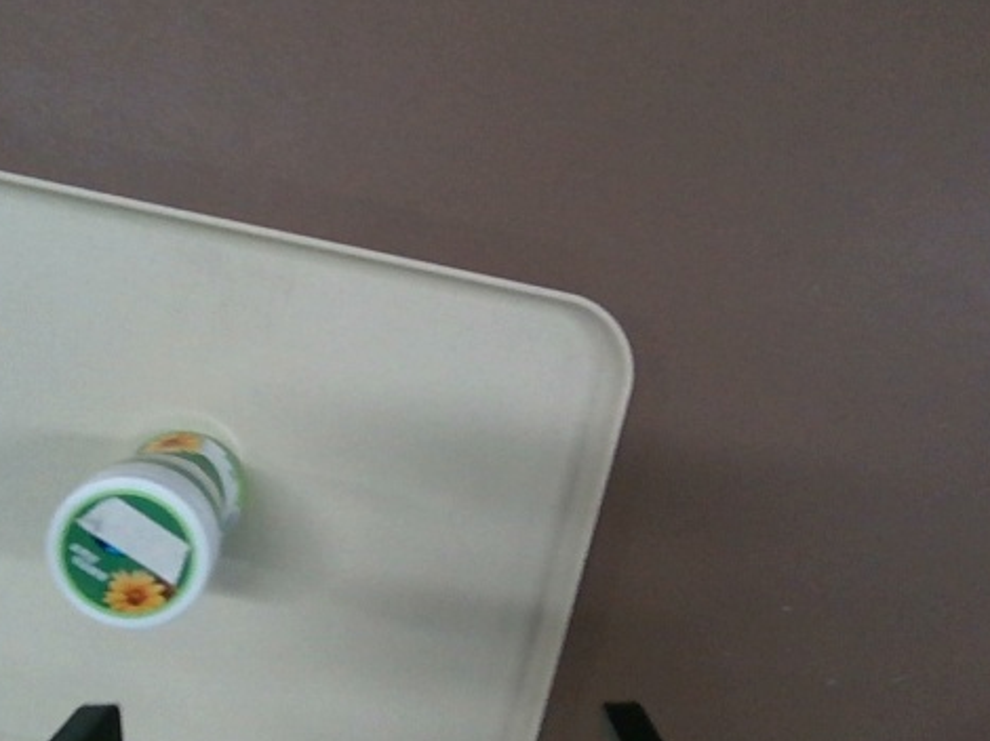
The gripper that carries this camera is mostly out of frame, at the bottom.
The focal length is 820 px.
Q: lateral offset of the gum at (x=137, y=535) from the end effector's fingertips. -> Probably 8.0 centimetres to the left.
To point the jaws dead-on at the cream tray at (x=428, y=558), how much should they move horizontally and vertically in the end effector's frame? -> Go 1.4 centimetres to the right and 3.1 centimetres down.
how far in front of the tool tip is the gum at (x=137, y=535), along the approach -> 10.6 centimetres or so.
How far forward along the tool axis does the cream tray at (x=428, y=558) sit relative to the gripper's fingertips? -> Roughly 20.8 centimetres.
